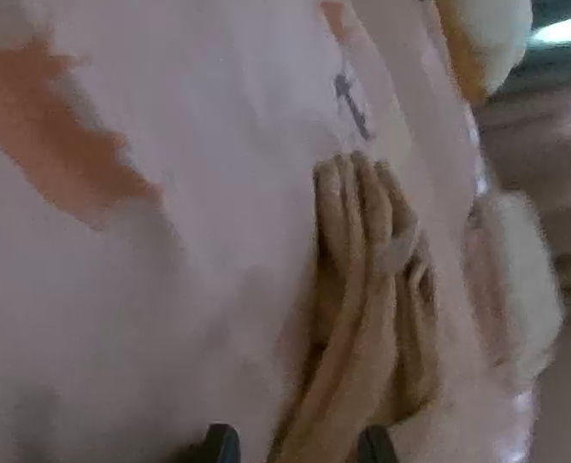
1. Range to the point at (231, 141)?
17.3 cm, roughly.
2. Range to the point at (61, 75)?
10.3 cm, roughly.
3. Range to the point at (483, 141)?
150.3 cm, roughly.
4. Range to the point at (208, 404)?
12.4 cm, roughly.
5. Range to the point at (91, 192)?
10.5 cm, roughly.
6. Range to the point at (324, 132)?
27.8 cm, roughly.
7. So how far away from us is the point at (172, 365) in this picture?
It's roughly 11.6 cm from the lens.
